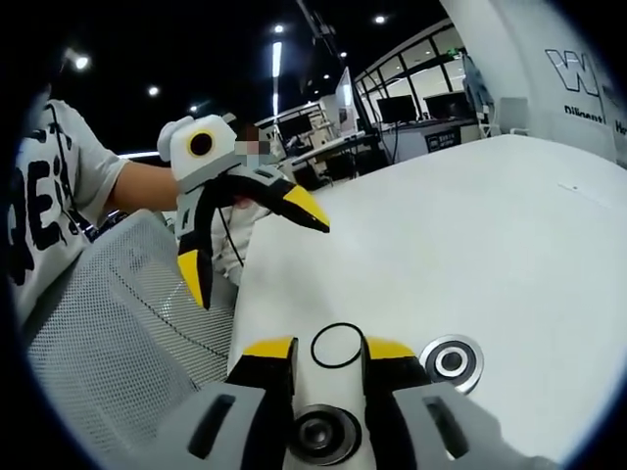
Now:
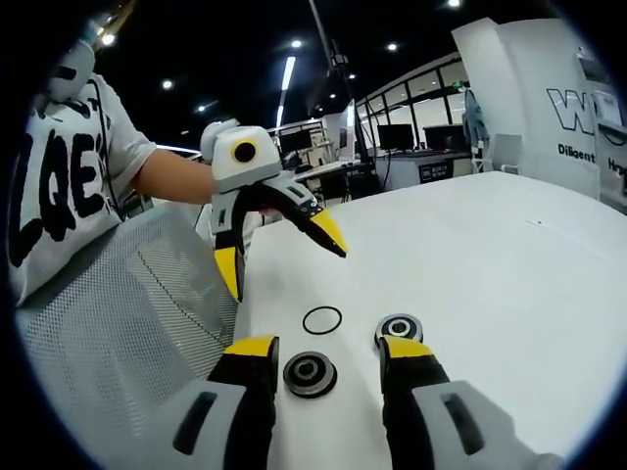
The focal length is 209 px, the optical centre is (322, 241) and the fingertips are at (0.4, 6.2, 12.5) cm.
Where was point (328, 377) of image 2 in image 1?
[345, 444]
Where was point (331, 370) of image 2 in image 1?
[353, 434]
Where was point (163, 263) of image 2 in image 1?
[142, 280]
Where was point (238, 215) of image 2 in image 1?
[204, 214]
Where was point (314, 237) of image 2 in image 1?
[292, 217]
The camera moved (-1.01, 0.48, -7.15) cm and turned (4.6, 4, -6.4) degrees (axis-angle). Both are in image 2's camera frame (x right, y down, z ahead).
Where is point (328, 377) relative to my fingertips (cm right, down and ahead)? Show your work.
In image 1: (345, 444)
Lens distortion: too large to triangulate
Depth ≈ 13.7 cm
Right of the camera ≈ 0.5 cm
Down from the camera ≈ 10.6 cm
Offset = (right, down, depth) - fingertips = (0.5, 10.6, 13.7) - (0.4, 6.2, 12.5) = (0.1, 4.4, 1.2) cm
Would the fingertips close on that exact spot? no
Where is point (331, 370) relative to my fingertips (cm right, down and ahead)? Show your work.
In image 1: (353, 434)
Lens distortion: too large to triangulate
Depth ≈ 14.3 cm
Right of the camera ≈ 0.7 cm
Down from the camera ≈ 10.3 cm
Offset = (right, down, depth) - fingertips = (0.7, 10.3, 14.3) - (0.4, 6.2, 12.5) = (0.3, 4.1, 1.8) cm
Would the fingertips close on that exact spot? no
